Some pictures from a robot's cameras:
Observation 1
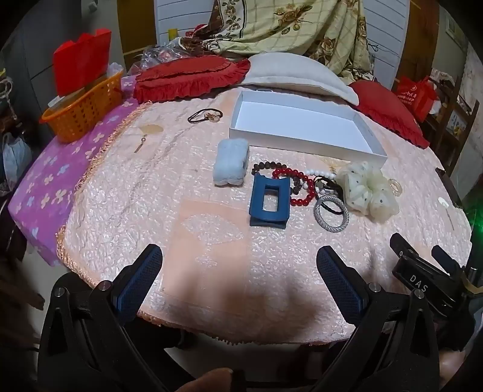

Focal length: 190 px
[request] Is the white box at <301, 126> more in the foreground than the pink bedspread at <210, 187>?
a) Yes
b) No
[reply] b
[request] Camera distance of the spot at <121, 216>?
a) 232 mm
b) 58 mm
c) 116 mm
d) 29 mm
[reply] a
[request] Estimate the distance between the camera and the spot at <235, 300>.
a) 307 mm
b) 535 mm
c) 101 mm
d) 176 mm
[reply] d
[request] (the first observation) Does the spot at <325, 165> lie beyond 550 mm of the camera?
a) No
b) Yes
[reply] a
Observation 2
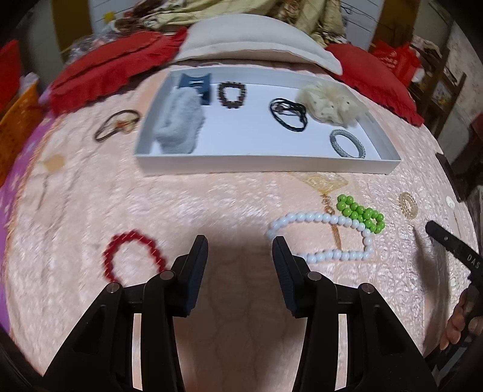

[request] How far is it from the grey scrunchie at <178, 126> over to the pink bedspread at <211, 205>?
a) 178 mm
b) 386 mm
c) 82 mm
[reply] c
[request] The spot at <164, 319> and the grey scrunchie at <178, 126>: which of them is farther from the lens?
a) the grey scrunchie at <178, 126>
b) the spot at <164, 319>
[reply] a
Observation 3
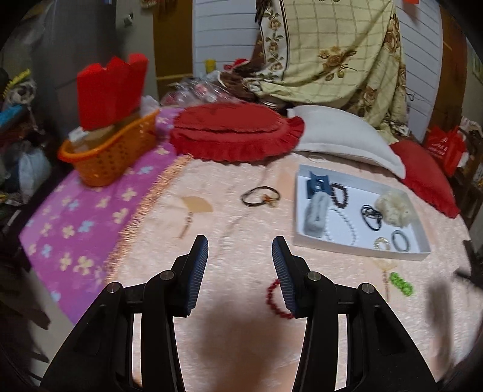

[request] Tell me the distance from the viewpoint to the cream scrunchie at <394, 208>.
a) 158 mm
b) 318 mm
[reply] b
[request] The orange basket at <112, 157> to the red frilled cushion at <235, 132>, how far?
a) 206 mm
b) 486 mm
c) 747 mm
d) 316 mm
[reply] d
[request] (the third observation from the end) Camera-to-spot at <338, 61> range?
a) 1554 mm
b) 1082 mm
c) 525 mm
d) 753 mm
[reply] d
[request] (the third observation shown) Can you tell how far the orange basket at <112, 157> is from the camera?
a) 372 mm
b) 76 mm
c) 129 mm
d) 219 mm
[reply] a
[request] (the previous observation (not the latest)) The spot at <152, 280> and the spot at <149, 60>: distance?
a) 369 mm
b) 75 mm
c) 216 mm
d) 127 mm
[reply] a
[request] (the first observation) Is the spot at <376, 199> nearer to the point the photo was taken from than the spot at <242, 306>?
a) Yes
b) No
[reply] b
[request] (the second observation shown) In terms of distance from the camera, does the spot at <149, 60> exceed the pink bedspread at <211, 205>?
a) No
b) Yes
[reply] b
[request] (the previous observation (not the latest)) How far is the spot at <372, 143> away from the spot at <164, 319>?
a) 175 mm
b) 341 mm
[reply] b
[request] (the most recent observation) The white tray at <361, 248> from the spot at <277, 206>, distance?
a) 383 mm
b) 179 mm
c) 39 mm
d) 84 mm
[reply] b
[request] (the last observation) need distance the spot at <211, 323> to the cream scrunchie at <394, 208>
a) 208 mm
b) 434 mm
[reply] b
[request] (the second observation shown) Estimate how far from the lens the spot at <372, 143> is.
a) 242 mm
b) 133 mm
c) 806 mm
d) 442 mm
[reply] a
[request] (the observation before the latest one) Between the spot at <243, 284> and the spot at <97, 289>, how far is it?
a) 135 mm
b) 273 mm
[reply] a
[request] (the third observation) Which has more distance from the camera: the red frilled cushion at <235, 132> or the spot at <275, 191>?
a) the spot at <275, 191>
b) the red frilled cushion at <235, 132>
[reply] b
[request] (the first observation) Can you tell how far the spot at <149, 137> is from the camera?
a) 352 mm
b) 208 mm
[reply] a
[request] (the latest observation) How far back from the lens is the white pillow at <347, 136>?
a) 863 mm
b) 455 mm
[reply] b
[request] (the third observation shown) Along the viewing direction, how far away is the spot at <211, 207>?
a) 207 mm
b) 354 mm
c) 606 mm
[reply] b
